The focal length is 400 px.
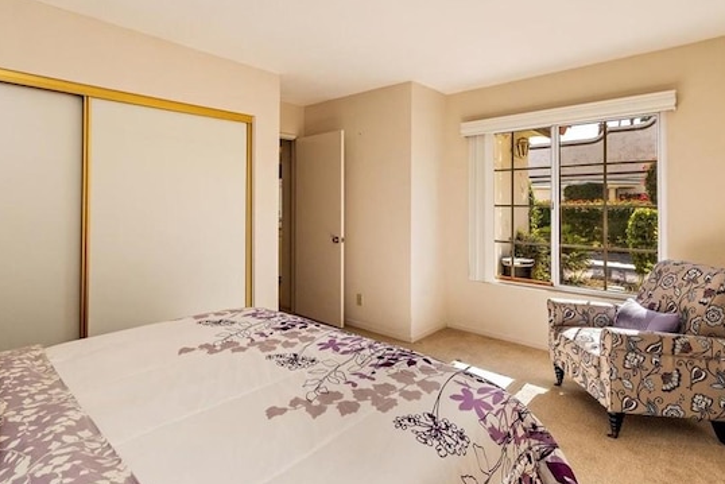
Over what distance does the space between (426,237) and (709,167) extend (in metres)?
2.10

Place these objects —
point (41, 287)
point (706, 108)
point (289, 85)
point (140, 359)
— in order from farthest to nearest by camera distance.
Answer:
point (289, 85)
point (706, 108)
point (41, 287)
point (140, 359)

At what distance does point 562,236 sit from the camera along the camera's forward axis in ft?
11.9

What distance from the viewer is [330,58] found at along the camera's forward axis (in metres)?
3.03

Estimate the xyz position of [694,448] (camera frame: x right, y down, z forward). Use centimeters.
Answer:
(169, 105, 219)

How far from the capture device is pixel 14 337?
2155mm

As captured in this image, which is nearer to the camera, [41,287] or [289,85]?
[41,287]

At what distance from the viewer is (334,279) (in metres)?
4.04

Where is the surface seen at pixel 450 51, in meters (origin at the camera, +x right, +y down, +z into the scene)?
(0.65, -1.42, 2.97)

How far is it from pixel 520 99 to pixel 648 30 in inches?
42.1

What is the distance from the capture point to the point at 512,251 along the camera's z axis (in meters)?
3.96

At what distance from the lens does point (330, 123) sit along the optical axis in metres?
4.21

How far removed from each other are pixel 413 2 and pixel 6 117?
236 cm

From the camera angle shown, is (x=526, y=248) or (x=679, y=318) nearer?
(x=679, y=318)

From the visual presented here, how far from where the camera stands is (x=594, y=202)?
3442mm

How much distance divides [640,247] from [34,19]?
4.37 metres

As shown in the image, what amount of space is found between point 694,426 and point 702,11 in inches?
94.5

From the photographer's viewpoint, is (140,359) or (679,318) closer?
(140,359)

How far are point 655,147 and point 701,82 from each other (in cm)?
49

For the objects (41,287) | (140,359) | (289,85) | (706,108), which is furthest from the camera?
(289,85)

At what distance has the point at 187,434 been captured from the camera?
3.19 feet

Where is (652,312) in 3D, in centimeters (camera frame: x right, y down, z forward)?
(173, 41, 253)

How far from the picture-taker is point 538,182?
3736 mm
